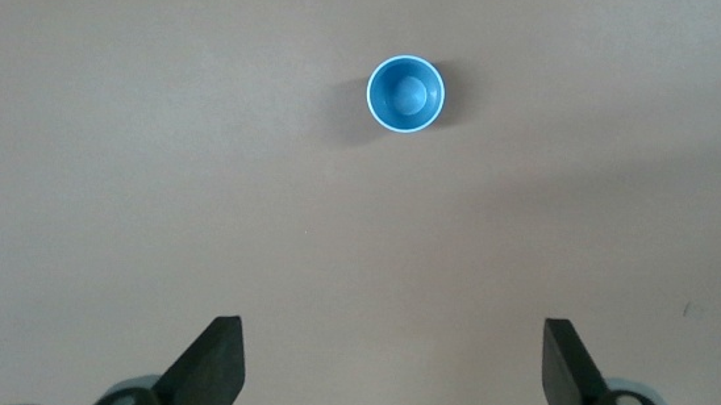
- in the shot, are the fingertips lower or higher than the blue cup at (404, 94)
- lower
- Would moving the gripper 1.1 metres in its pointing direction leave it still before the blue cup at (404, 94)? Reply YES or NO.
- NO
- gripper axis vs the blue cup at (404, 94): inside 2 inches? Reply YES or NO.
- NO
